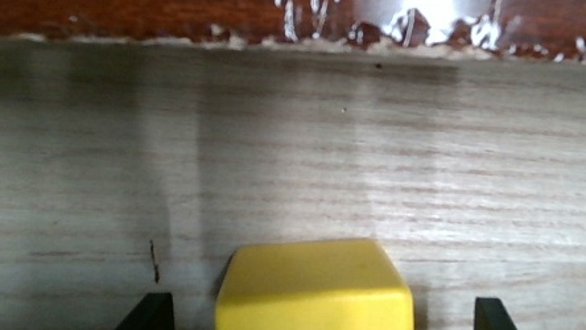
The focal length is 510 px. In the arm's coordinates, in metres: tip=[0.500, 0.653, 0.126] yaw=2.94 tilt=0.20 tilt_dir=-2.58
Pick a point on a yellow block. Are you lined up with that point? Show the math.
Yellow block: at (313, 316)
Going straight down, the gripper lands at: (328, 309)
Gap right in the picture ≈ -0.007 m
Gap up in the picture ≈ 0.011 m
Picture right, in the arm's axes = (cos(yaw), sin(yaw)) = (cos(2.94), sin(2.94)) = (-0.980, 0.200)
Picture up, in the arm's axes = (-sin(yaw), cos(yaw)) = (-0.200, -0.980)
Move = gap right * picture right + gap up * picture up = -0.007 * (-0.980, 0.200) + 0.011 * (-0.200, -0.980) = (0.005, -0.012) m
New position = tip + move = (0.500, 0.653) + (0.005, -0.012) = (0.505, 0.641) m
Length of the move = sqrt(0.005^2 + (-0.012)^2) = 0.013 m
Lined up (within 0.02 m)? 0.013 < 0.02, so yes
